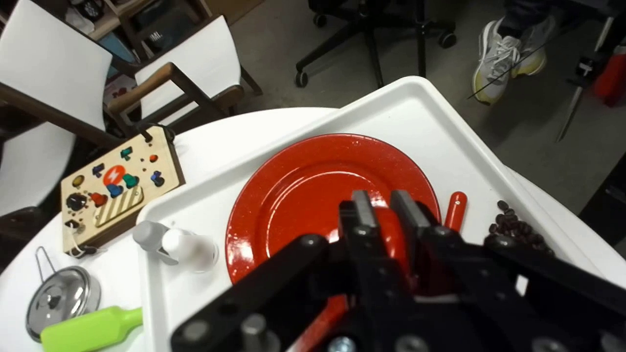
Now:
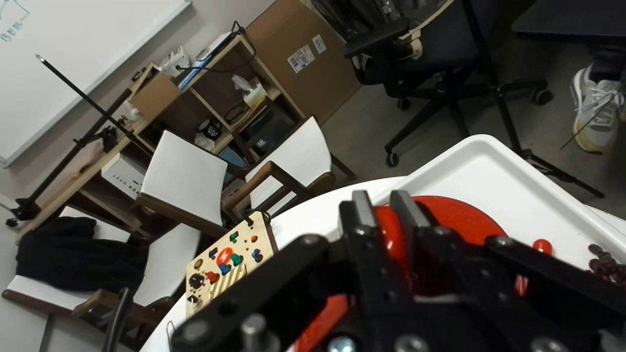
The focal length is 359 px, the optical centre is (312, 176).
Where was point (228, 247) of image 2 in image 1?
[119, 165]
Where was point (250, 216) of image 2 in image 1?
[148, 130]
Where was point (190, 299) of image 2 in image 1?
[68, 224]
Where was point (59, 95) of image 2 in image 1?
out of view
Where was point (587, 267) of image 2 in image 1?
[494, 221]
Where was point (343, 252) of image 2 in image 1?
on the gripper
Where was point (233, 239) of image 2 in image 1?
[125, 156]
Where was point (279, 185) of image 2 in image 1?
[180, 92]
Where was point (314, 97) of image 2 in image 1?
out of view
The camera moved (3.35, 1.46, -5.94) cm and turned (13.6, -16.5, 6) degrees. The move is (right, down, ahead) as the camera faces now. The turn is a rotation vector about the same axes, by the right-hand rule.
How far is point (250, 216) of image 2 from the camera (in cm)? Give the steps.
Match in image 1: (148, 130)
Lens distortion: small
With the camera's turn undone = (148, 130) rotated by (-13.6, 16.5, -6) degrees = (262, 227)
Disparity in x = 262 − 250 = 12 px
Pixels from centre = 262 − 312 = -50 px
Depth = (focal length × move right − pixels from centre × move ahead) / disparity = (359 × 3.35 − (-50) × (-5.94)) / 12 = (1202.65 − 297) / 12 = 905.65 / 12 = 75.5 cm
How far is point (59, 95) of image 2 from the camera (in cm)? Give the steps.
Match in image 1: out of view, so can't triangulate
Depth by eye ≈ 212.5 cm
